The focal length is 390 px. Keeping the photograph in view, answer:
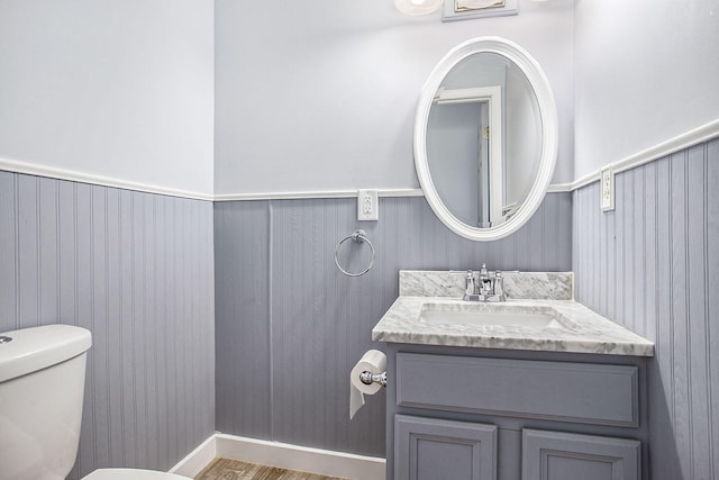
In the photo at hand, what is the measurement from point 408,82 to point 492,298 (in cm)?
92

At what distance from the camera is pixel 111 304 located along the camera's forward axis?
4.21 feet

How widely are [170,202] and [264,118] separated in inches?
21.8

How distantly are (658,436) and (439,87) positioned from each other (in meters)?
1.30

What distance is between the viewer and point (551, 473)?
0.92 meters

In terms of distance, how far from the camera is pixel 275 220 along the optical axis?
5.69 ft

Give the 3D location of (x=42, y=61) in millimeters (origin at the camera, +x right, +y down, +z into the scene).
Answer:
(-869, -489, 1065)

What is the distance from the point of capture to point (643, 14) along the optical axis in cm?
94

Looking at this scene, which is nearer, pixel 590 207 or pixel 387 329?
pixel 387 329

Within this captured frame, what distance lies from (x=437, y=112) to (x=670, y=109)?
84 centimetres

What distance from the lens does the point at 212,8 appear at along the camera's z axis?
179 cm

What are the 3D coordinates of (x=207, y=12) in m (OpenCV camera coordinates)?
(-0.68, -1.02, 1.75)

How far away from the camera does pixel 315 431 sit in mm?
1692

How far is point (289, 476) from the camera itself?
65.1 inches

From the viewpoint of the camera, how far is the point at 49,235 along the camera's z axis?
1090mm

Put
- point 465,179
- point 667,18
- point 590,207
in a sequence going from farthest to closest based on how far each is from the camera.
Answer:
point 465,179 > point 590,207 > point 667,18

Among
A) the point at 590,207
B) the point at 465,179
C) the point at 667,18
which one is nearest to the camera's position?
the point at 667,18

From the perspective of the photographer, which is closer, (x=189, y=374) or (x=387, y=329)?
(x=387, y=329)

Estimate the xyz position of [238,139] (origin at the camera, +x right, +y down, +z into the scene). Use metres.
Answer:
(-0.55, -0.46, 1.78)

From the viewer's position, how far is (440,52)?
1566 millimetres

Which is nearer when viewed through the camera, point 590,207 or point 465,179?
point 590,207

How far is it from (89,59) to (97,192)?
1.34 ft

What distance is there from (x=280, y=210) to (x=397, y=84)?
28.8 inches
